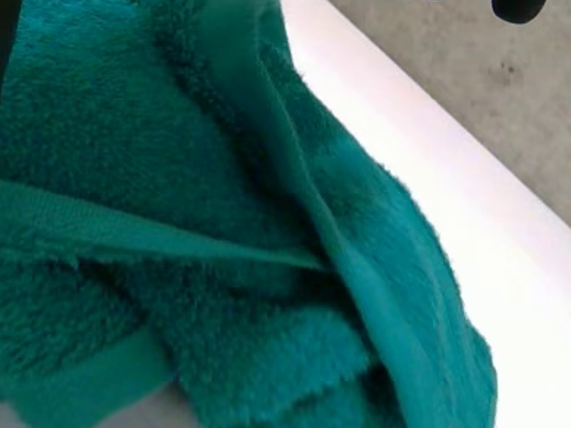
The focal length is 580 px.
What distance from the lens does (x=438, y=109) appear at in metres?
0.610

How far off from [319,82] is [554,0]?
0.265 meters

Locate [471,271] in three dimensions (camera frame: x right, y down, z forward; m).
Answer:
(0.141, 0.043, 0.451)

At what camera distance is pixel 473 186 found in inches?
21.56

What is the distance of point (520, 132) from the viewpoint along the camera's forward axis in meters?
0.626

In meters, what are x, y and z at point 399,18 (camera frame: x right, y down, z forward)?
(0.130, -0.223, 0.645)

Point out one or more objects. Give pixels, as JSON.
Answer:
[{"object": "green towel", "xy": [166, 186]}]

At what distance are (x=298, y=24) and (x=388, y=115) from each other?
12.6 centimetres

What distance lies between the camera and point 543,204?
0.612 metres

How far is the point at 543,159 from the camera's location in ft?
2.046

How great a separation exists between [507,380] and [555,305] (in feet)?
0.423

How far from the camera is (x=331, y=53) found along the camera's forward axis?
0.557 meters

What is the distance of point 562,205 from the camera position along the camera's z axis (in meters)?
0.630

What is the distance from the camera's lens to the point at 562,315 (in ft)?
1.591

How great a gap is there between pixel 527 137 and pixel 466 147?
0.272ft
